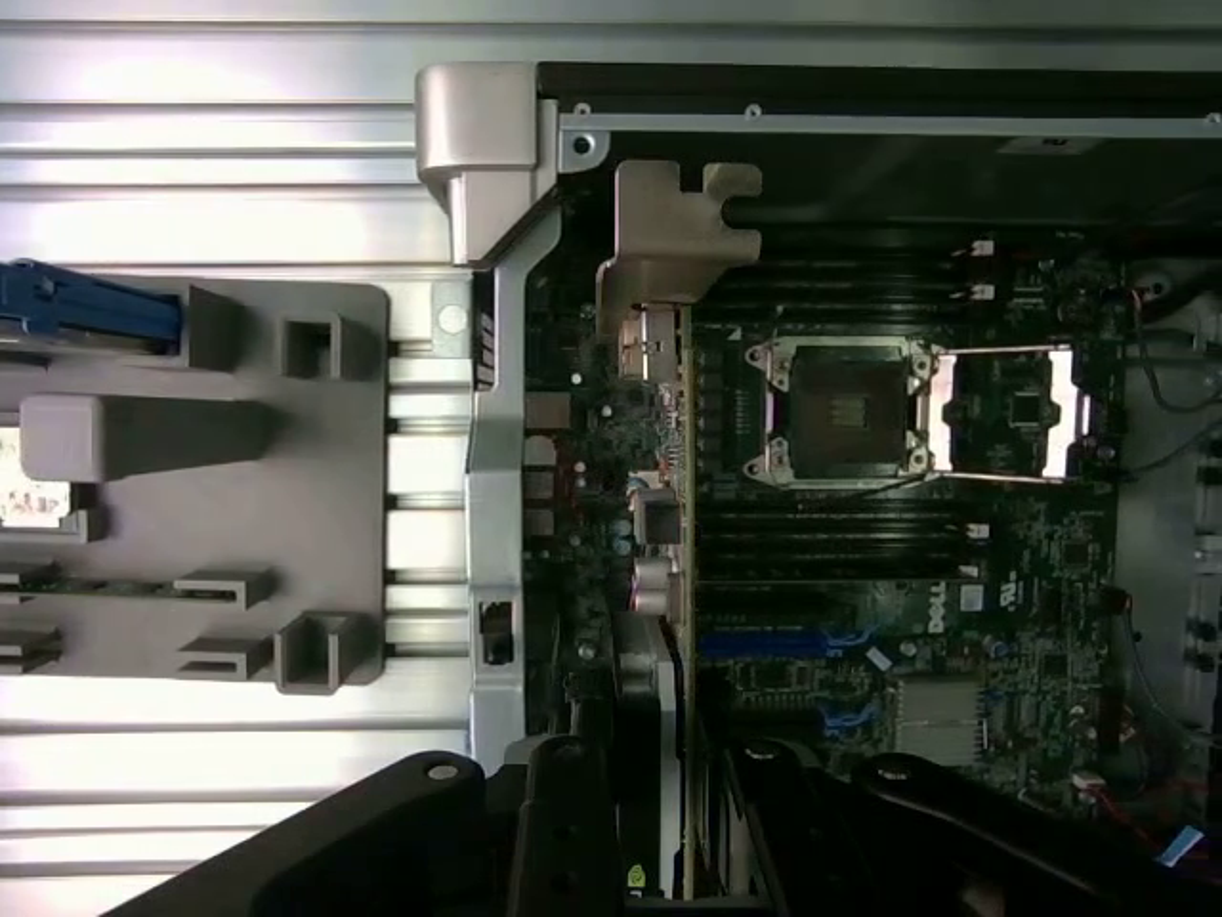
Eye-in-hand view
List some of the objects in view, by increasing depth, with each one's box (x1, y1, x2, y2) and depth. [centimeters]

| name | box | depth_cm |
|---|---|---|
| blue plastic part | [0, 260, 183, 352] | 25.8 |
| blue plastic part | [821, 703, 878, 736] | 37.6 |
| green motherboard | [525, 237, 1128, 814] | 37.6 |
| blue plastic part | [697, 627, 874, 659] | 38.2 |
| gray plastic tray | [0, 277, 388, 693] | 39.1 |

